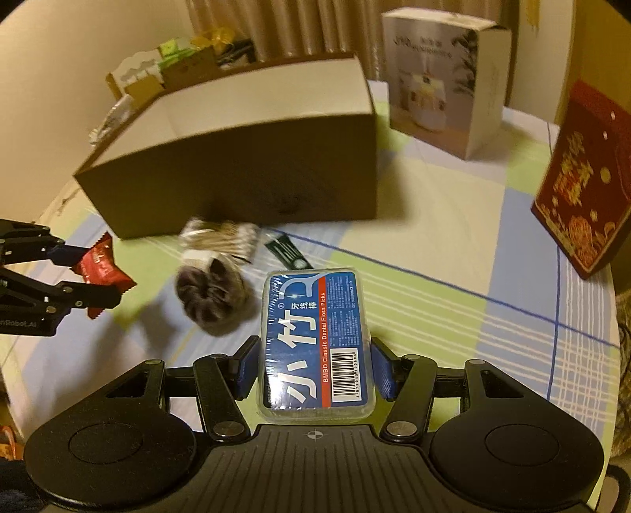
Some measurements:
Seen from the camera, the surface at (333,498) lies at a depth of 39 mm.
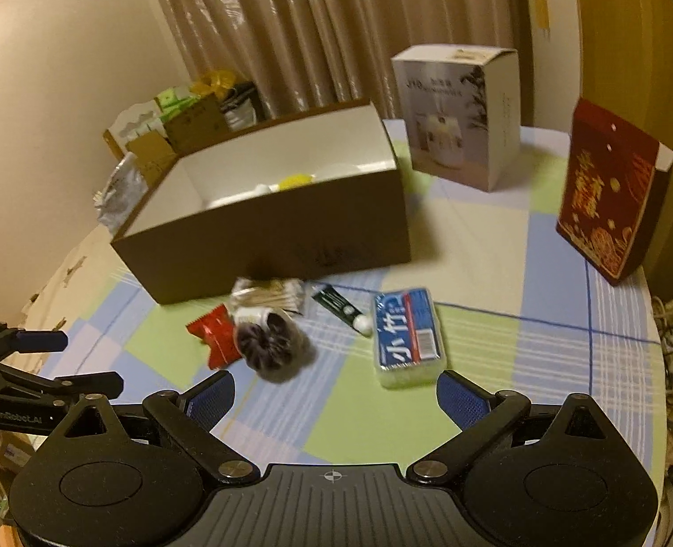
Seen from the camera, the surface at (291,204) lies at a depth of 308 mm.
